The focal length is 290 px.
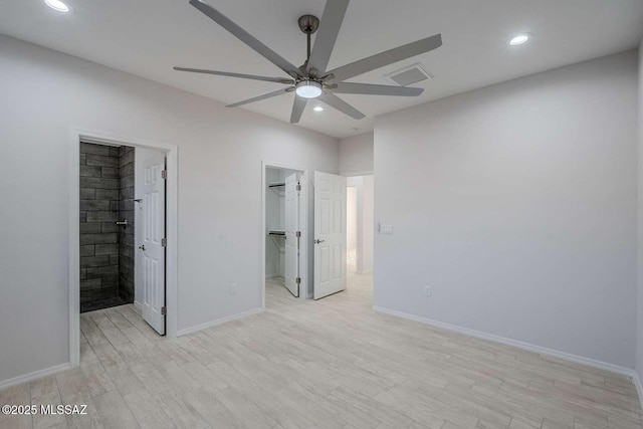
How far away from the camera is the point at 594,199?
2691 millimetres

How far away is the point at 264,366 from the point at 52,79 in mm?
3129

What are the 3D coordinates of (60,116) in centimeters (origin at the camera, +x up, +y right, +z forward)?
(87, -229, 259)

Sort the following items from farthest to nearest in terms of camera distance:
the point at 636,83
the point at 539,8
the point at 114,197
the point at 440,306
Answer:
the point at 114,197 > the point at 440,306 > the point at 636,83 > the point at 539,8

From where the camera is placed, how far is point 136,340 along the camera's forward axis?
3217mm

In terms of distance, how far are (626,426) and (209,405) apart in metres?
2.86

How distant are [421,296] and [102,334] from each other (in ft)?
12.5

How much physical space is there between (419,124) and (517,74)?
44.3 inches

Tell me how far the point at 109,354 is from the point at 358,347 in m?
2.47

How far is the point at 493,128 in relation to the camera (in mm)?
3225

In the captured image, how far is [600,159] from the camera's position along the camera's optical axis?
266 centimetres

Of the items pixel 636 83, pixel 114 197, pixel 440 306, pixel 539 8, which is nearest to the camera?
pixel 539 8

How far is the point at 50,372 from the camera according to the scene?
2549 millimetres

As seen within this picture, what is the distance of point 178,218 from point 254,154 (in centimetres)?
134

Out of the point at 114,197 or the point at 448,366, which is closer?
the point at 448,366

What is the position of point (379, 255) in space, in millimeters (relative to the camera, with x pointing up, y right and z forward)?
(-584, 819, 4176)

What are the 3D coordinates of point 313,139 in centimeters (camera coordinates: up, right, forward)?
(126, -13, 493)

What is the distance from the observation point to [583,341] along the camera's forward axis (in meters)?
2.75

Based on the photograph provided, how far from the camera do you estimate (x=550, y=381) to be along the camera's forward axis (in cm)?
247

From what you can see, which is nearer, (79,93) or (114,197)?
(79,93)

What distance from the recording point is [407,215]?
3.91 metres

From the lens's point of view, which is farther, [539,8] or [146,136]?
[146,136]

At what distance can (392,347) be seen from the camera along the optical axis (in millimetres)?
3078
